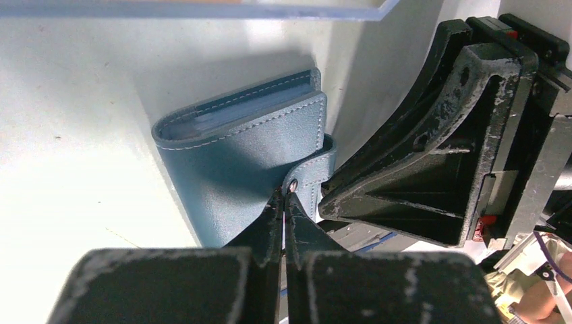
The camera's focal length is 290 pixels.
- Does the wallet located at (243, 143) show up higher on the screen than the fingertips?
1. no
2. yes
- 2.
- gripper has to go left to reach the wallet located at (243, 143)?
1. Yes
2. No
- 1.
